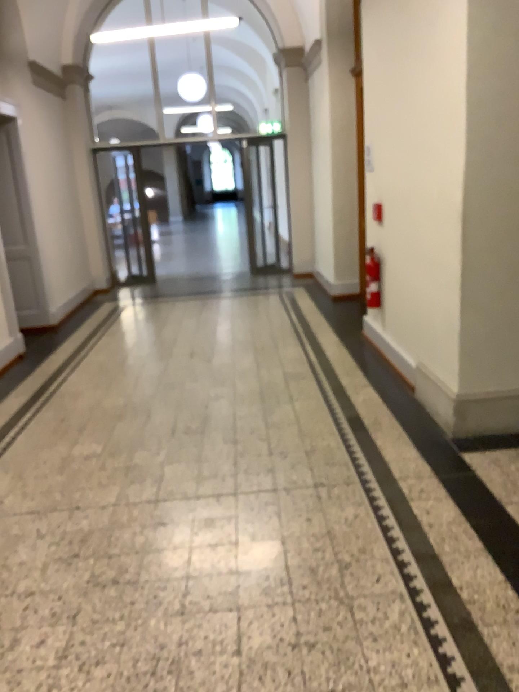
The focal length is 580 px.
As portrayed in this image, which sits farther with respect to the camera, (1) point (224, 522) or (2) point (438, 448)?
(2) point (438, 448)

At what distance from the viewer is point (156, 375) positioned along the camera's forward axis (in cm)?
486

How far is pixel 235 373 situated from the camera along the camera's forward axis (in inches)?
190

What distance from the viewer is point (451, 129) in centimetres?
303

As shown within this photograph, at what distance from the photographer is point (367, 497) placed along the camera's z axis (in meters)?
2.80

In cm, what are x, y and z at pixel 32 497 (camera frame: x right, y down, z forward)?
(-118, 83, 304)

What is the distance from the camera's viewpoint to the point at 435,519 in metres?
2.58

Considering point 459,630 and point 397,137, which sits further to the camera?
point 397,137

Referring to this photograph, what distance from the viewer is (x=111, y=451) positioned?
138 inches

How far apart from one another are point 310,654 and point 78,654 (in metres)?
0.79

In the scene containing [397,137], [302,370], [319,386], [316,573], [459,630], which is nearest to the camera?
[459,630]

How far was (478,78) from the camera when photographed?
2896 millimetres

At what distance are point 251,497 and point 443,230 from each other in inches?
71.7

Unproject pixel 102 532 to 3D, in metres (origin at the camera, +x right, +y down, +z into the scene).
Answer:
(-0.71, 0.89, 2.67)

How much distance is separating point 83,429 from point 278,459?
1.41 metres

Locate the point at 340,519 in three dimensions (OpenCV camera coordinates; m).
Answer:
(0.37, 0.82, 2.64)

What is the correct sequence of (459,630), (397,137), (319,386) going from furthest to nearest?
(319,386)
(397,137)
(459,630)

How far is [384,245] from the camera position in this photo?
4645 millimetres

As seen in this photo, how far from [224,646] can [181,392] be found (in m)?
2.62

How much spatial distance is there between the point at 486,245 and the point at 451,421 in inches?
39.8

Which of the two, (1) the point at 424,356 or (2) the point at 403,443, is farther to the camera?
(1) the point at 424,356

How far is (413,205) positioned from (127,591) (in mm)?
2844

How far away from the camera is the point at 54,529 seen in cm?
272
